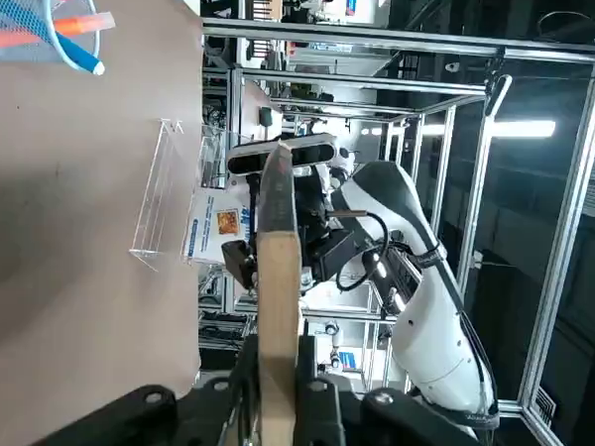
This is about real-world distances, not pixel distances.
the spot at pixel x=110, y=20–the spot at pixel x=158, y=135 distance	450 mm
the spot at pixel x=372, y=193–the spot at pixel x=223, y=66 distance	1525 mm
the spot at pixel x=427, y=370–the spot at pixel x=63, y=168 distance	584 mm
the spot at pixel x=223, y=66 camera depth	1813 mm
range to the spot at pixel x=110, y=20	423 mm
the spot at pixel x=372, y=193 depth from viewpoint	529 mm
